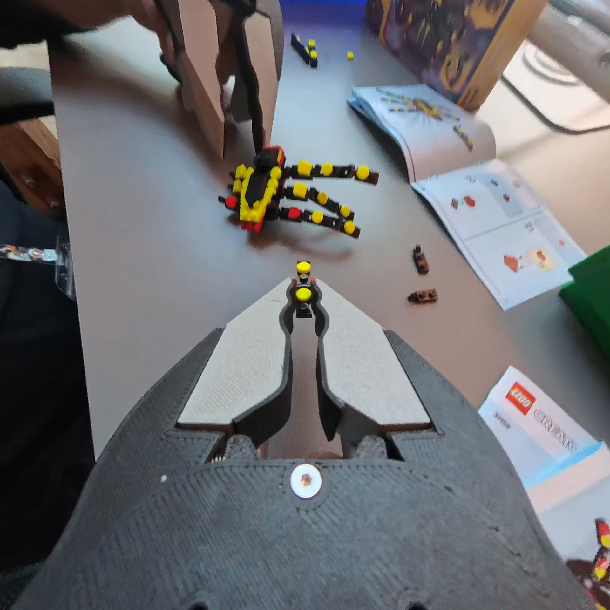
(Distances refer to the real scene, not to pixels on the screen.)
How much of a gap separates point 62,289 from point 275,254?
7.75 inches

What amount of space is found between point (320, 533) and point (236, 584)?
0.55 inches

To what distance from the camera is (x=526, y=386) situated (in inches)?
6.54

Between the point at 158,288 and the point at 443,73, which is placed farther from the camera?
the point at 443,73

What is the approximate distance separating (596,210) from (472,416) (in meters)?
0.31

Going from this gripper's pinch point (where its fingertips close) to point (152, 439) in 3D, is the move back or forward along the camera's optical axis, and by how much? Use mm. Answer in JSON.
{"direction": "back", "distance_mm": 93}

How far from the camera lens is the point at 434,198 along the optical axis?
22.2 centimetres

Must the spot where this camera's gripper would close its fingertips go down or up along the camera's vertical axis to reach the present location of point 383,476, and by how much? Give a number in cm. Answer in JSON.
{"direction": "down", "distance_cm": 4.8}

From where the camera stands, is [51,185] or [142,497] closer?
[142,497]

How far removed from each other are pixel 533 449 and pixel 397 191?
210 mm

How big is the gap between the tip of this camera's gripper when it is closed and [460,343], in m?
0.12

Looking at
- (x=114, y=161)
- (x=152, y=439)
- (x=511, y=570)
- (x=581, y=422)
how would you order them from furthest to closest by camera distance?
(x=114, y=161) → (x=581, y=422) → (x=152, y=439) → (x=511, y=570)

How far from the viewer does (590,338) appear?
0.610ft

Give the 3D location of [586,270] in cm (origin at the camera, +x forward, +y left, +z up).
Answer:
(16.6, -18.2, 2.2)

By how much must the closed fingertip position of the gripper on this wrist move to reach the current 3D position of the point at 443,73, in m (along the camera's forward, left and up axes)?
(0.119, -0.147, 0.232)

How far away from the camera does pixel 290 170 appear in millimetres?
185

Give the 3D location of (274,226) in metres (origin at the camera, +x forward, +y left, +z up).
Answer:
(0.206, 0.025, 0.063)

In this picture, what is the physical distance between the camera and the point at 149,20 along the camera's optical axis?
0.21 m

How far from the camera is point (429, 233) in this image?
214 mm

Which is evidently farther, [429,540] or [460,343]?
[460,343]

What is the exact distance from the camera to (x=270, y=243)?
0.654 feet

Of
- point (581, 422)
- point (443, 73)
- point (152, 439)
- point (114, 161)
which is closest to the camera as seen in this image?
point (152, 439)

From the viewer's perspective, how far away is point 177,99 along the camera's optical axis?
25.6 centimetres

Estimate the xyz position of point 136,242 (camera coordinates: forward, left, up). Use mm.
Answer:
(191, 126, 47)

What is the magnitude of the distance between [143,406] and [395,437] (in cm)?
6.5

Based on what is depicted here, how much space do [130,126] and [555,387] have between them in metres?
0.40

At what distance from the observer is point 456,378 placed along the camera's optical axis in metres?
0.17
